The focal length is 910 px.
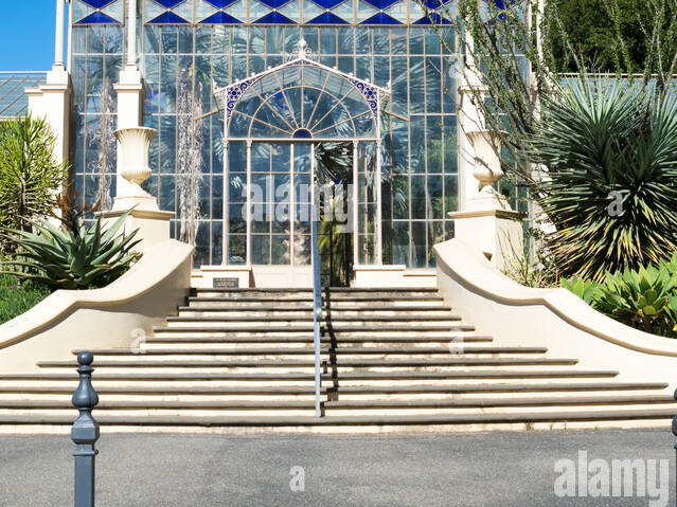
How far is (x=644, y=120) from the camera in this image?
514 inches

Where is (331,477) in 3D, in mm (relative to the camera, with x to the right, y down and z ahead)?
(-60, 1717, 6957)

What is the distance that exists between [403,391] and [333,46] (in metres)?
12.7

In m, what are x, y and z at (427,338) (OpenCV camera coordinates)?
(1.16, 1.12, 12.03)

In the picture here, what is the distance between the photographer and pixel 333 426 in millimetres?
9139

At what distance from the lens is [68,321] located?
1101cm

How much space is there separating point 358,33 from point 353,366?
12230 millimetres

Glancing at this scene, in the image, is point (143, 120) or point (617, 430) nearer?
point (617, 430)

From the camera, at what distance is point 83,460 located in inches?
177

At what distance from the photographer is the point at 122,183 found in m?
17.6

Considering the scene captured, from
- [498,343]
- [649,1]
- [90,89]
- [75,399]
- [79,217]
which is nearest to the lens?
[75,399]

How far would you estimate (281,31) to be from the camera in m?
21.4

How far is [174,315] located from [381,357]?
3.41m

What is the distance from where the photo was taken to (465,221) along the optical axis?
1432 centimetres

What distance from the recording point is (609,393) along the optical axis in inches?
401

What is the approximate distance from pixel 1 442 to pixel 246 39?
1465cm

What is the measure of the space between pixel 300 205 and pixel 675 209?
356 inches

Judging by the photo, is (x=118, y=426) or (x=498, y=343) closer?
(x=118, y=426)

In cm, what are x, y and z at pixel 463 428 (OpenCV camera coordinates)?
(126, 177, 928)

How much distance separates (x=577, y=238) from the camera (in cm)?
1312

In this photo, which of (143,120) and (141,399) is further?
(143,120)

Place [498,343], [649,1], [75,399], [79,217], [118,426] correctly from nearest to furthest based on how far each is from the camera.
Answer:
[75,399] → [118,426] → [498,343] → [649,1] → [79,217]

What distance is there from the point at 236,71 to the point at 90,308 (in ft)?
36.7
